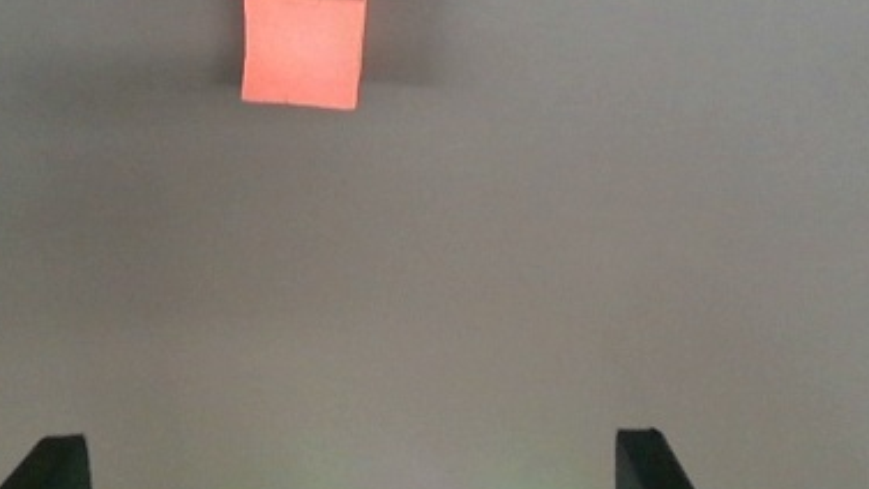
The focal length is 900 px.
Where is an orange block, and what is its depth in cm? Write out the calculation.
Position in the image: (303, 14)
Opposite edges: (246, 33), (363, 42)
Apparent size = sqrt((363 - 246)^2 + (42 - 33)^2) = 117 px
Physical size ≈ 5.9 cm
Distance = focal length * physical size / apparent size = 900 * 5.9 / 117 = 45.4 cm
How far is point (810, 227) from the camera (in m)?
0.562
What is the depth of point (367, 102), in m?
0.534
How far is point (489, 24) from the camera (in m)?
0.513
